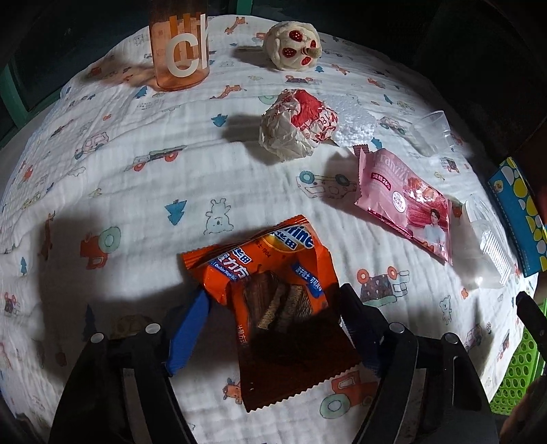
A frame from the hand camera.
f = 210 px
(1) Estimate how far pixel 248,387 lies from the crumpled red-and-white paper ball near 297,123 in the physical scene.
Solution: Roughly 16.2 centimeters.
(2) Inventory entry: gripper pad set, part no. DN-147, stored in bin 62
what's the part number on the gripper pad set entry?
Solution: The part number is DN-147.
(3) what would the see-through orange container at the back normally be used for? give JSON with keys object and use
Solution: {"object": "cup", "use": "holding drinks"}
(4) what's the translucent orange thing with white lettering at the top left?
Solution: A cup or tumbler
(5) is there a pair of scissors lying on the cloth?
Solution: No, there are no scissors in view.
